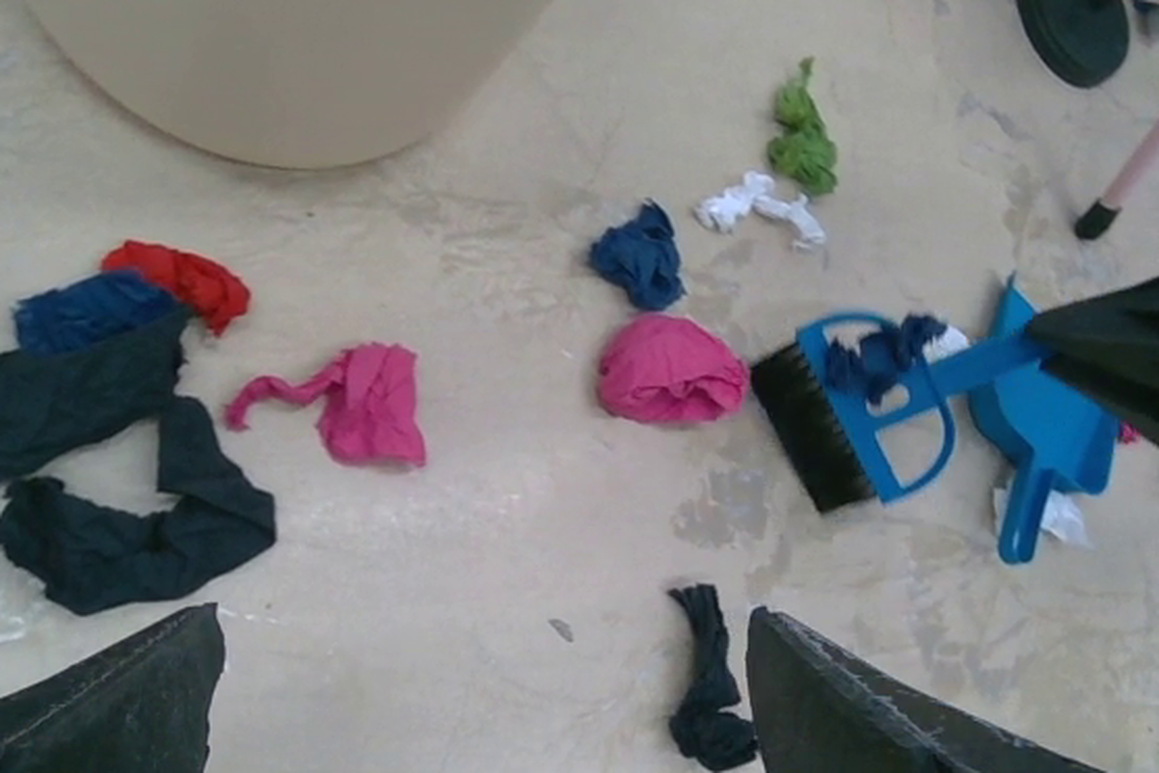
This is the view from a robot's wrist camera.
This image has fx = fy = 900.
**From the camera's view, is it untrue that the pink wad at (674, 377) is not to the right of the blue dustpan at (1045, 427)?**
no

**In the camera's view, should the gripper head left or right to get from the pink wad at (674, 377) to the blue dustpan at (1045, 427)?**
right

